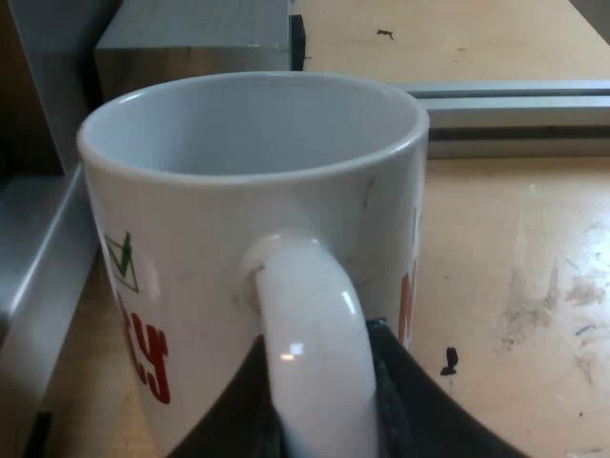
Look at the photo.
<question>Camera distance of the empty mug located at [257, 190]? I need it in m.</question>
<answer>0.10</answer>
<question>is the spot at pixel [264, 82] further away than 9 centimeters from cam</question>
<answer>Yes.</answer>
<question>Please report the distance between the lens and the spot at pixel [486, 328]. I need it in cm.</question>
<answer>22</answer>
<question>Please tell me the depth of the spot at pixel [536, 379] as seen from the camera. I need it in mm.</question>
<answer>207</answer>
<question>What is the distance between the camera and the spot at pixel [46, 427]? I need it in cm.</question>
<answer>19</answer>
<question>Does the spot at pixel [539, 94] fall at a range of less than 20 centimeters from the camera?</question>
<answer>No.</answer>
